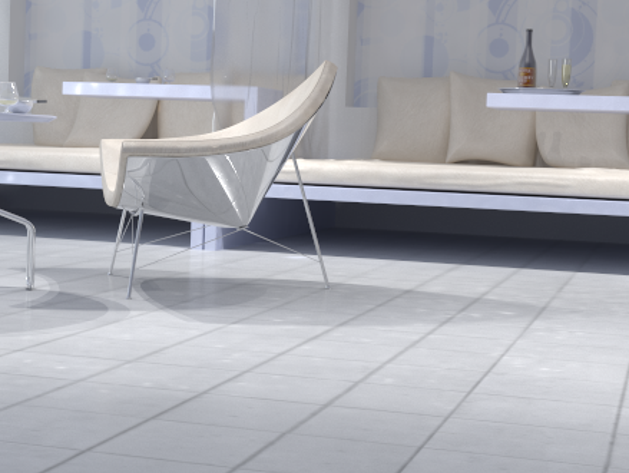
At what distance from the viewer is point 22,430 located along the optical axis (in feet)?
6.77

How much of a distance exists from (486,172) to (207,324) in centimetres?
219

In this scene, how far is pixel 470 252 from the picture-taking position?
5.95 metres

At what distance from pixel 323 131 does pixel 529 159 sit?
1.19 meters

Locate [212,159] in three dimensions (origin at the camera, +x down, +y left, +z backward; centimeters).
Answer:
(-22, 30, -370)

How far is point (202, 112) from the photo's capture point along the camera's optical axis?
293 inches

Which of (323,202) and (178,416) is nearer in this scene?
(178,416)

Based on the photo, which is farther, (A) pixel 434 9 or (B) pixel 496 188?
(A) pixel 434 9

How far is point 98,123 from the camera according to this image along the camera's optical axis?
756 cm

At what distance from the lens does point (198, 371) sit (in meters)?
2.64

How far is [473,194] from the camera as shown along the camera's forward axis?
5218mm

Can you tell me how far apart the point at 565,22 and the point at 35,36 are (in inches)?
132

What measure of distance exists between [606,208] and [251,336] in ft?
7.67

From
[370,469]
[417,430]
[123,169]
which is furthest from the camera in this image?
[123,169]

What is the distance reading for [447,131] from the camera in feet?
23.3

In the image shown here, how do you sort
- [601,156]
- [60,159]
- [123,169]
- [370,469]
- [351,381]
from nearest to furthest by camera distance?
[370,469] → [351,381] → [123,169] → [60,159] → [601,156]

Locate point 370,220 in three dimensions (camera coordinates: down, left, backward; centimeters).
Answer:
(-10, -33, -740)

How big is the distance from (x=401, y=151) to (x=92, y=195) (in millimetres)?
2021

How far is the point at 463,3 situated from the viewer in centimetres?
737

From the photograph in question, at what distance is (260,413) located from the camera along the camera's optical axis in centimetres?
227

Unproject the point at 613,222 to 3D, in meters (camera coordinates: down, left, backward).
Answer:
(-0.08, -1.65, -7.02)

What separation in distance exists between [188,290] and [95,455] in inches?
84.1

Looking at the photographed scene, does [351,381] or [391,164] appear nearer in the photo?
[351,381]
